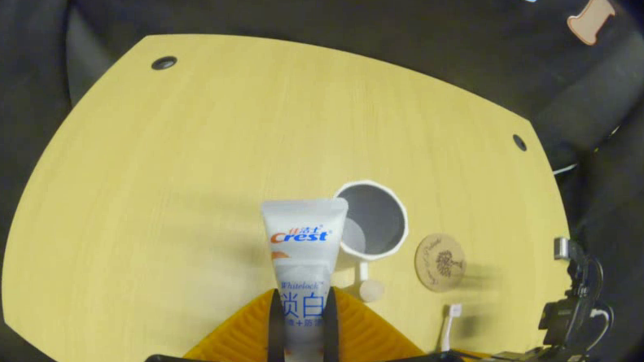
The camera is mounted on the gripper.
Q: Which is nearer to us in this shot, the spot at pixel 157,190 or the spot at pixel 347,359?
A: The spot at pixel 347,359.
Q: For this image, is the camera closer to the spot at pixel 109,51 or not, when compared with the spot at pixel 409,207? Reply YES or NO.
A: NO
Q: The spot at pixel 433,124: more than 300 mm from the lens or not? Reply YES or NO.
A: YES
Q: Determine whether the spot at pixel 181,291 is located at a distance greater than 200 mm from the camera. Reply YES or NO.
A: YES
